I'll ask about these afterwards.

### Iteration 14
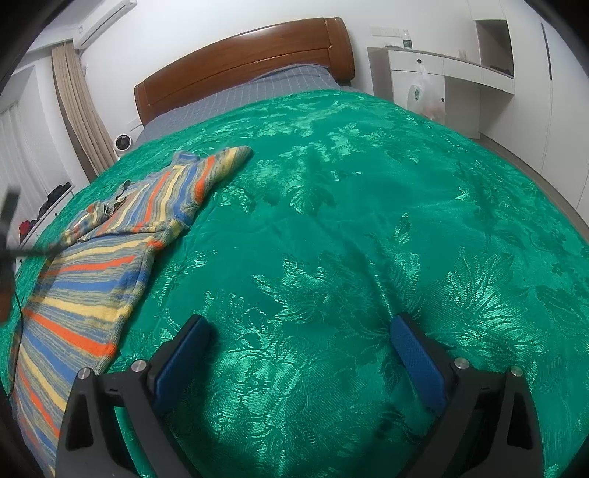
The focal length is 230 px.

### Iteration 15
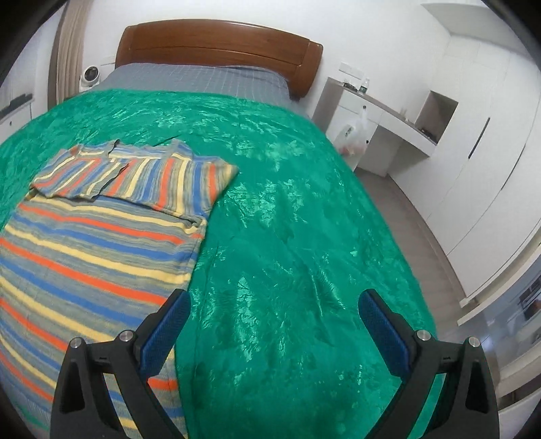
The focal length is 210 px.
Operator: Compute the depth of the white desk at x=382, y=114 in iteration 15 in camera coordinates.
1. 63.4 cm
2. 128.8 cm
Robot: 2
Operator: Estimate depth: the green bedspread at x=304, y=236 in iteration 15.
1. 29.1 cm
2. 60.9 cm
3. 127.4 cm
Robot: 1
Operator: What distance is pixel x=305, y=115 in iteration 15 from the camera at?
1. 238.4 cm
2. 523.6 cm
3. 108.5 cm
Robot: 3
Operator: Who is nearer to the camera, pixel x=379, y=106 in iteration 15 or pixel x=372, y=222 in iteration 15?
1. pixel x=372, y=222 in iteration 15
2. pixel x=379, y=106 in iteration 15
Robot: 1
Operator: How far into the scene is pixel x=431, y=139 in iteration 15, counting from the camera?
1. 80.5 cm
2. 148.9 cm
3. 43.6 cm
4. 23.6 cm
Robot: 2
